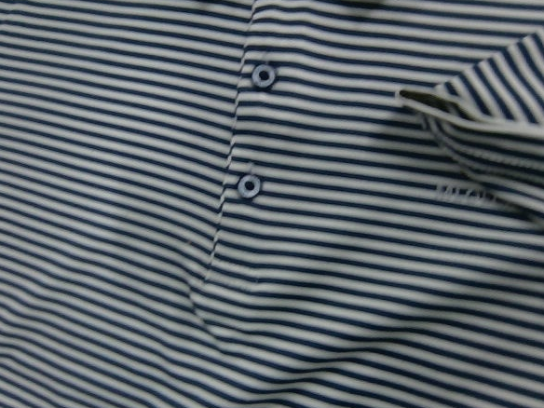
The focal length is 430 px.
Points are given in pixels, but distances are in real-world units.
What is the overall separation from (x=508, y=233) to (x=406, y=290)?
0.044 metres

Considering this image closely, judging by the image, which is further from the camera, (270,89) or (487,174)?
(270,89)

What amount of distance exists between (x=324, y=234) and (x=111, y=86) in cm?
12.6

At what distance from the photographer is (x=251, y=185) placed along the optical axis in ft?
0.629

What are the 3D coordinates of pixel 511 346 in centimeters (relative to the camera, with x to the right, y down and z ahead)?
(9.2, 5.5, 16.4)

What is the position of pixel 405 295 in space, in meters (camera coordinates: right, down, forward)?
(0.053, 0.037, 0.172)

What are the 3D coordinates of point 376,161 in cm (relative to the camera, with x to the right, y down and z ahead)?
(4.4, -1.8, 18.1)

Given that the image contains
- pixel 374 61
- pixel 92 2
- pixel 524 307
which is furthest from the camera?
pixel 92 2

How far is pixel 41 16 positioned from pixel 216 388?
8.09 inches

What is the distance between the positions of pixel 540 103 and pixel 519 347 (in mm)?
94

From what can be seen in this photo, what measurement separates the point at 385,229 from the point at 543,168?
0.201 ft

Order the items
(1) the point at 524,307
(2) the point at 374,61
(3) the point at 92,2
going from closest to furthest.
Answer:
(1) the point at 524,307 → (2) the point at 374,61 → (3) the point at 92,2

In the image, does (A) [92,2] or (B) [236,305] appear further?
(A) [92,2]

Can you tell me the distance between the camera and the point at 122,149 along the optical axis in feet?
0.676

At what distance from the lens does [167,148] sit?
0.201m

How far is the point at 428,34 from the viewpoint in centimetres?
18.2

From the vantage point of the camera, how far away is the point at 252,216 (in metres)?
0.189

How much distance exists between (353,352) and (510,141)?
0.101 meters

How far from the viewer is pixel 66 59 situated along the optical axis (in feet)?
0.711

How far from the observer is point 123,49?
0.689 ft

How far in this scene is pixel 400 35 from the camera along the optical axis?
18.4cm

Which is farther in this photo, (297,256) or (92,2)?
(92,2)

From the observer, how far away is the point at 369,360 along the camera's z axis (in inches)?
6.89
